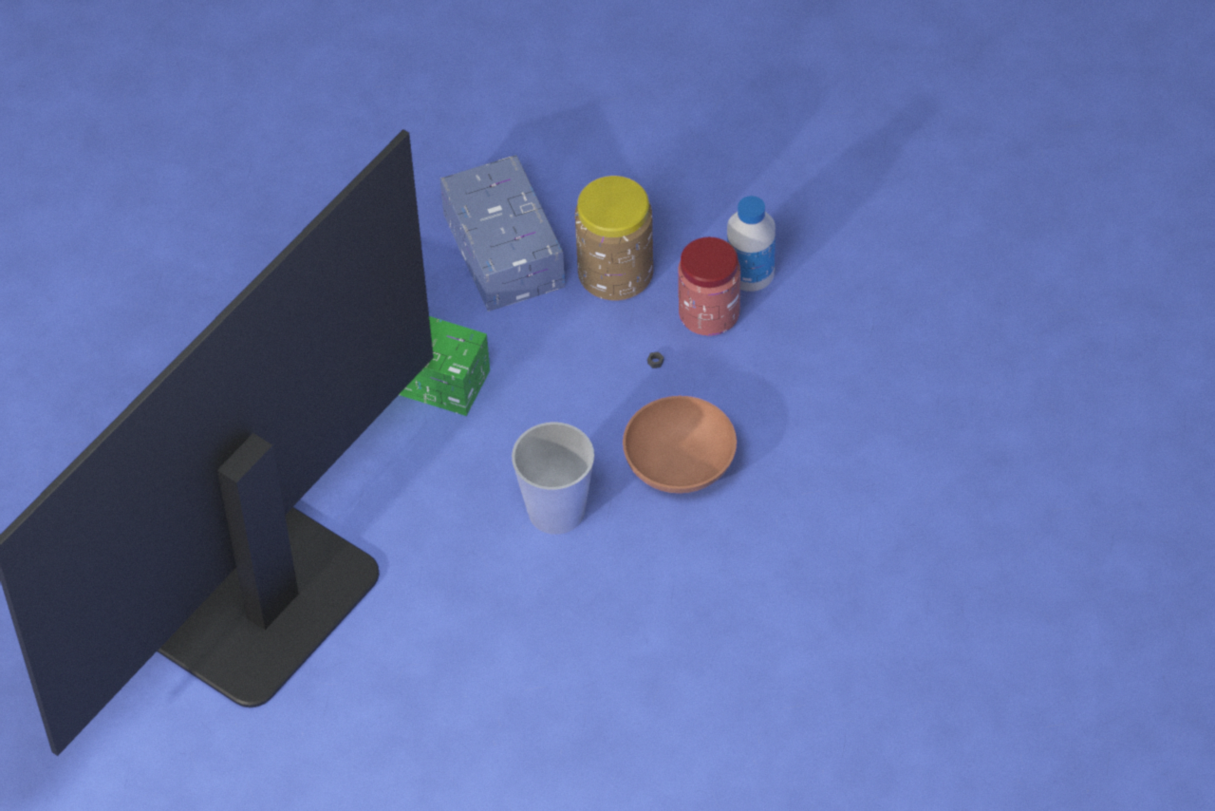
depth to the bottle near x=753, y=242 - 3.86 metres.
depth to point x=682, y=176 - 4.02 metres.
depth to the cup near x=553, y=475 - 3.76 metres.
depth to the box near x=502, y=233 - 3.90 metres.
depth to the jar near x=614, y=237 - 3.83 metres.
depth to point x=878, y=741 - 3.58 metres.
